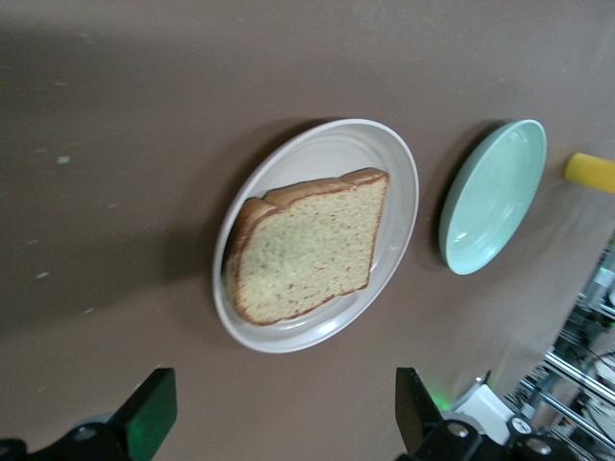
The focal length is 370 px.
The distance separating the beige plate at <394, 183> from the fingertips is 21.3 cm.
The end effector reaches the mint-green plate at <493, 197> with its fingertips after moving 24.6 cm to the right, 8.2 cm up and 32.5 cm forward.
